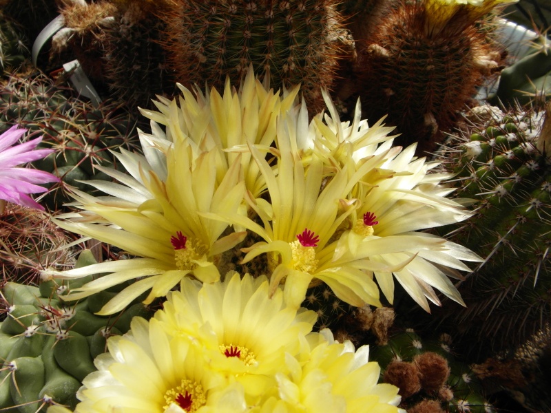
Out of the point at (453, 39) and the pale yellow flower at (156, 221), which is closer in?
pale yellow flower at (156, 221)
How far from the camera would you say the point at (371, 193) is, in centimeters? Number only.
21
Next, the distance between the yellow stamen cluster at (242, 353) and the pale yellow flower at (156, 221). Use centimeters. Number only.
4
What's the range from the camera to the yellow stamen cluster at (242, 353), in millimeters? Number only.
173
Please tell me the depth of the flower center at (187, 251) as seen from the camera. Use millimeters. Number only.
191
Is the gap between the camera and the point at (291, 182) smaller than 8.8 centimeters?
No.
